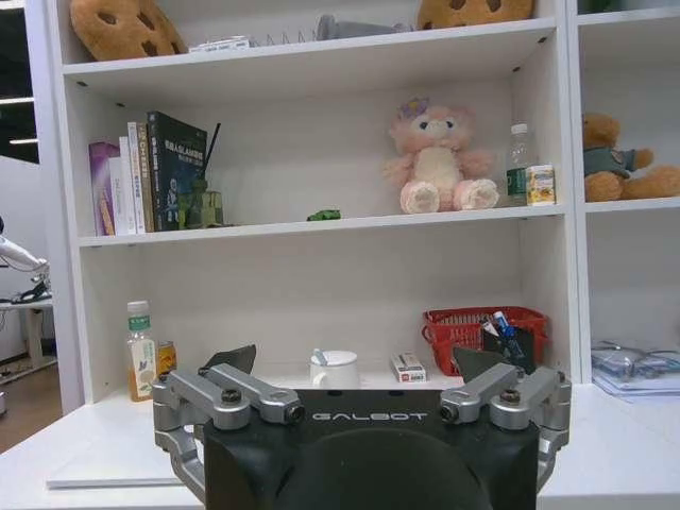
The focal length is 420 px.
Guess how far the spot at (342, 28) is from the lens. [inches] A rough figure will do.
33 in.
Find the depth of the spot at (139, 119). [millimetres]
Approximately 1058 mm.
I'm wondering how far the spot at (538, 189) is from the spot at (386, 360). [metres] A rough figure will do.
Roughly 0.52 m in a straight line.
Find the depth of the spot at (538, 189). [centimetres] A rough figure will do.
The spot at (538, 189) sits about 81 cm away.
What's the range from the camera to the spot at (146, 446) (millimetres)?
635 mm, roughly.
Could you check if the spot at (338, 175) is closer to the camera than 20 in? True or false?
False.
